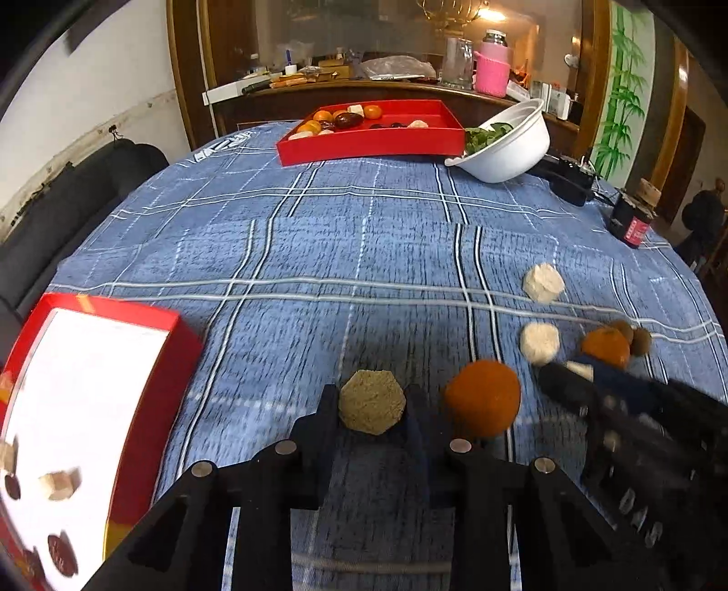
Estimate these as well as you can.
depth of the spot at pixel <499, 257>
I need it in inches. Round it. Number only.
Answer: 7
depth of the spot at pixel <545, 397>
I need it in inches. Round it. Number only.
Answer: 5
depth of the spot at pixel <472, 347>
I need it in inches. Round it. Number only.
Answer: 6
